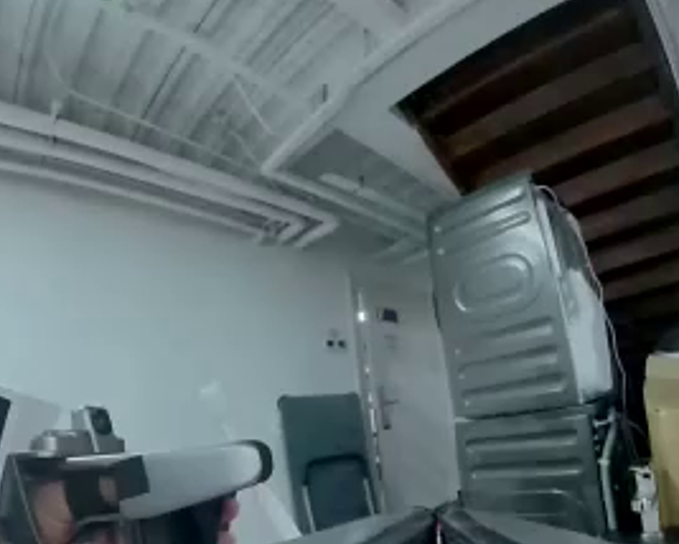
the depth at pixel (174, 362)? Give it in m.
2.242 m
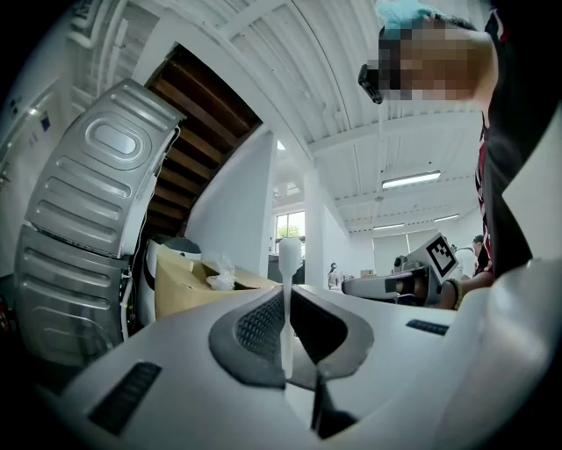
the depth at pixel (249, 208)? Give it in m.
1.200 m
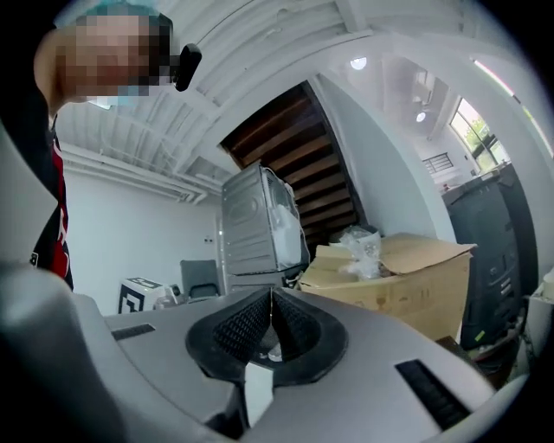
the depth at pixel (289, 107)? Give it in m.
1.185 m
